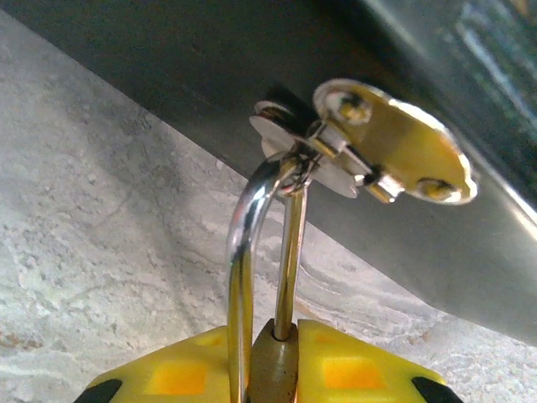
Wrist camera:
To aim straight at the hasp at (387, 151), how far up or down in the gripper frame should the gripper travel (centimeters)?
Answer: Up 5.8 cm.
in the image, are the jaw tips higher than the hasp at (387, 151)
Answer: No.
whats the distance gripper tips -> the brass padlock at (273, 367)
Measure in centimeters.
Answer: 1.7 cm.
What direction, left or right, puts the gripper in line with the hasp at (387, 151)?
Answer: Right.
